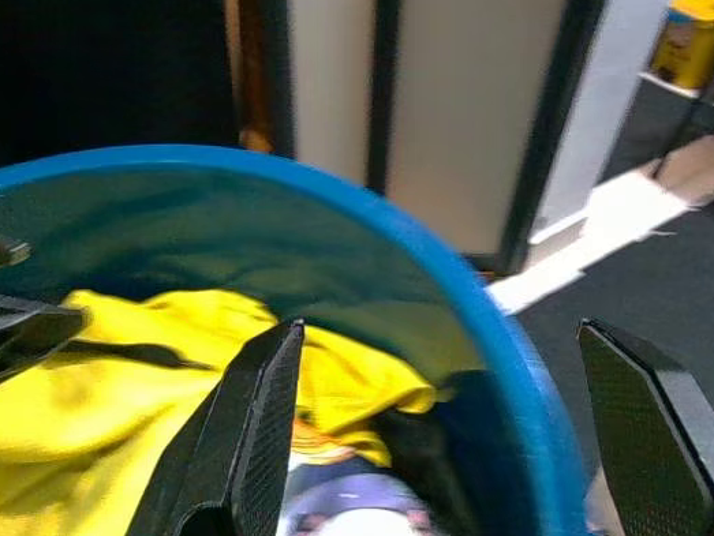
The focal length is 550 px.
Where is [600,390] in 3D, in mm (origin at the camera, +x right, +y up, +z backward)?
(45, -23, -100)

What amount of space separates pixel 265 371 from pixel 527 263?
113.9 cm

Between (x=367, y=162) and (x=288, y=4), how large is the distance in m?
0.278

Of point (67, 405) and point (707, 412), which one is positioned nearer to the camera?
point (707, 412)

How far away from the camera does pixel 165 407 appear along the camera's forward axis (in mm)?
223

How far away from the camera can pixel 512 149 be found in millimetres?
1004

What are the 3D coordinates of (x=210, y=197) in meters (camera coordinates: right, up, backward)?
(-0.072, 0.035, -0.277)

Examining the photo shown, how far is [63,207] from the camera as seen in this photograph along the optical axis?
0.273 m

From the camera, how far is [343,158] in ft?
2.990

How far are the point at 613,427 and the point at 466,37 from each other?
83.8cm

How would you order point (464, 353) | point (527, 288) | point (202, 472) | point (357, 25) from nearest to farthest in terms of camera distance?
point (202, 472)
point (464, 353)
point (357, 25)
point (527, 288)

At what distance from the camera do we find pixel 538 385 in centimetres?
17.8

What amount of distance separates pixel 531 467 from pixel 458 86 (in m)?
0.796

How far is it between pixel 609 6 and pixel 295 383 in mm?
996

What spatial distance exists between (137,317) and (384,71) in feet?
2.228

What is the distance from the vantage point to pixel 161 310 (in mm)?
290

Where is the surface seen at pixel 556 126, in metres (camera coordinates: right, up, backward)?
(0.358, 0.255, -0.971)

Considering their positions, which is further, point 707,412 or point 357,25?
point 357,25

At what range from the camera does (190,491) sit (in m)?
0.070

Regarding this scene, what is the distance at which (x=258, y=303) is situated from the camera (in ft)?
1.009

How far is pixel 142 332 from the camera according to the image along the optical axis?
0.874 ft

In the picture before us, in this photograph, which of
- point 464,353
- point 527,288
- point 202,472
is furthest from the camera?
point 527,288

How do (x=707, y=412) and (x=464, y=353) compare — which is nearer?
(x=707, y=412)
